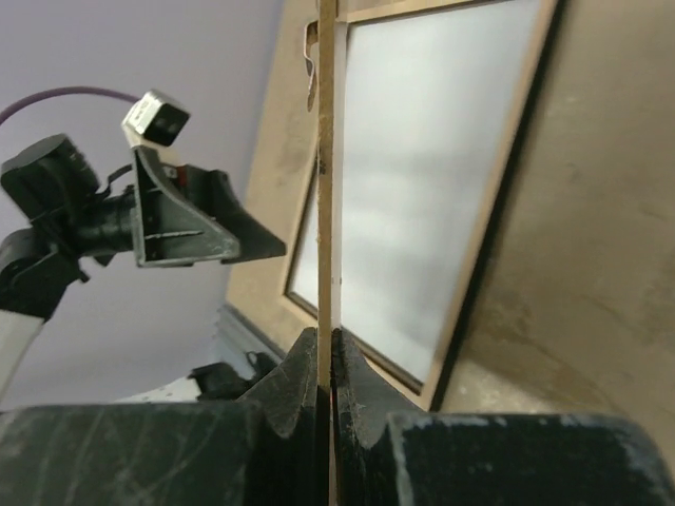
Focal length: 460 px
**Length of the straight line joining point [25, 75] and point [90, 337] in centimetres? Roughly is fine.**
44

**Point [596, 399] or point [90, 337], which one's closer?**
point [596, 399]

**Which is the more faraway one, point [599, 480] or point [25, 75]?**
point [25, 75]

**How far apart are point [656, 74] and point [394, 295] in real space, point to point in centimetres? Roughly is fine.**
32

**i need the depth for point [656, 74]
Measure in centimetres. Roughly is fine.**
35

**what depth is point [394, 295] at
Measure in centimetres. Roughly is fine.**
55

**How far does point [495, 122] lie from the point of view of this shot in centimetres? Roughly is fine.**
46

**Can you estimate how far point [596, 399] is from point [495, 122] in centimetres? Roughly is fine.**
27

